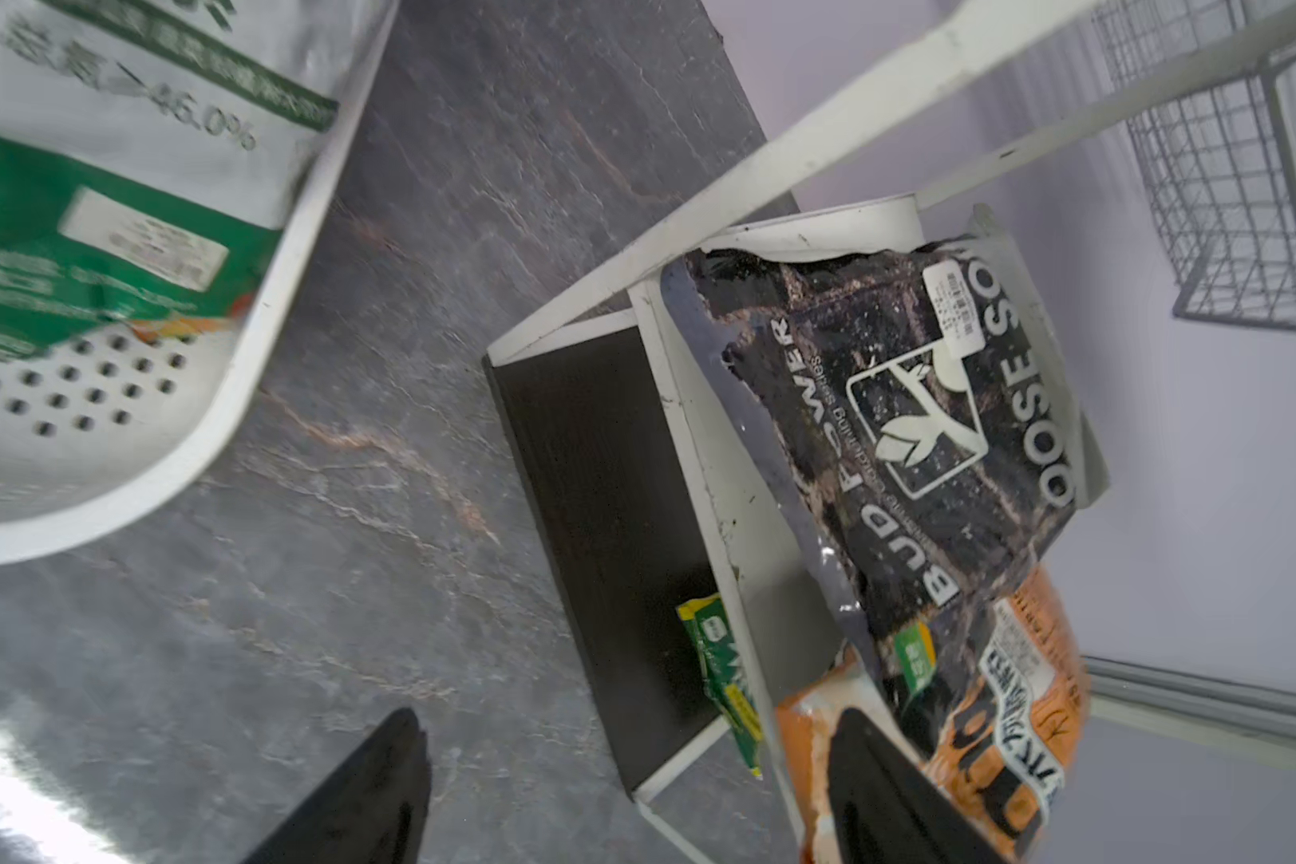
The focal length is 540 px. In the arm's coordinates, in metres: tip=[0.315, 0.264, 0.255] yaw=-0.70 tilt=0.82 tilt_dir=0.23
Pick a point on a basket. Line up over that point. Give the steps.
Basket: pixel (9, 459)
Going straight down, the gripper lands at: (388, 599)
Error right in the image: about -0.152 m
Error up in the image: about 0.061 m
Image right, in the arm's axes = (cos(yaw), sin(yaw)) = (cos(-0.70), sin(-0.70)) = (0.765, -0.644)
Image up, in the arm's axes = (-sin(yaw), cos(yaw)) = (0.644, 0.765)
Move = error right * image right + error up * image up = -0.152 * (0.765, -0.644) + 0.061 * (0.644, 0.765) = (-0.077, 0.145) m
Goal = tip + move = (0.315, 0.264) + (-0.077, 0.145) = (0.238, 0.409) m
Length of the move = sqrt((-0.077)^2 + 0.145^2) = 0.164 m
Lined up already (within 0.02 m)? 0.164 >= 0.02, so no
